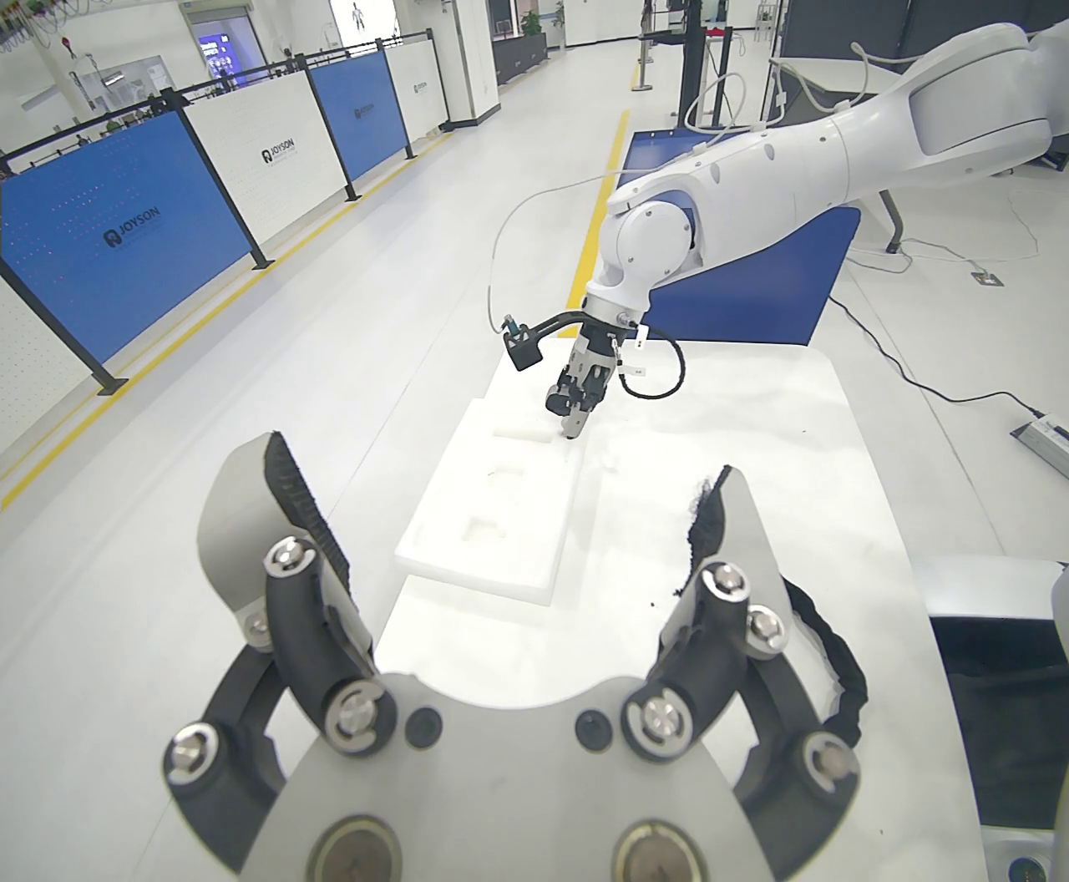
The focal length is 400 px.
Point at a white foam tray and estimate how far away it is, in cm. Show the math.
Position in the image: (488, 524)
Opposite edges: (430, 481), (568, 513)
Span in the image = √((568 - 430)² + (513 - 481)²) = 142 px
Real span ≈ 20.0 cm
Depth = focal length · real span / span in the image = 400 · 20.0 / 142 = 56.3 cm
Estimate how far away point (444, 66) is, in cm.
494.3
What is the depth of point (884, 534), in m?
0.466
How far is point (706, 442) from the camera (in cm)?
60.2
